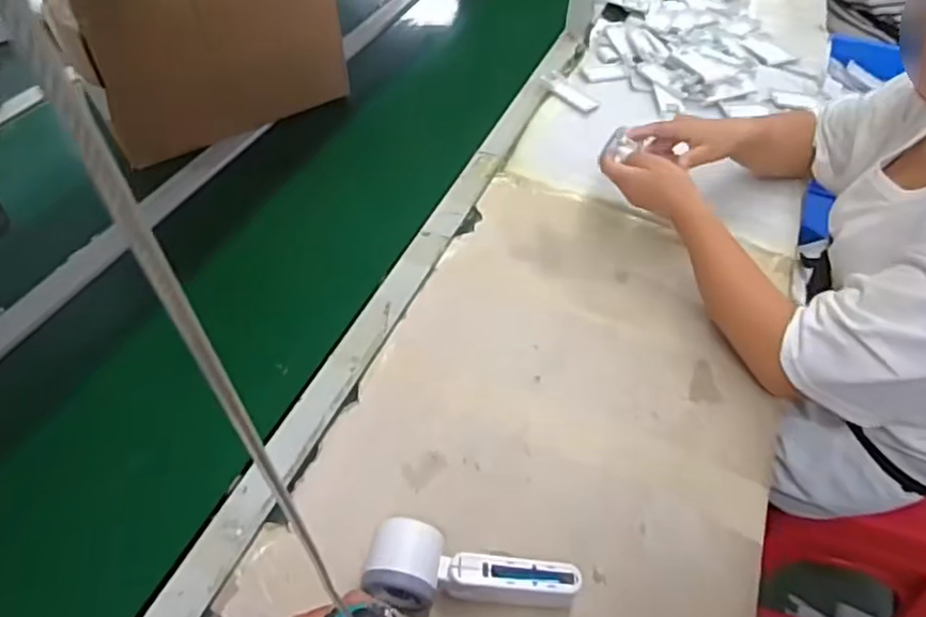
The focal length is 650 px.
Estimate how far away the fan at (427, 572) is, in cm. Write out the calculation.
Edge pixels: (370, 546), (571, 604)
Physical span ≈ 16.5 cm
Apparent span = √((571 − 370)² + (604 − 546)²) = 209 px
Depth = focal length × physical span ÷ apparent span = 650 × 16.5 ÷ 209 = 51.3 cm
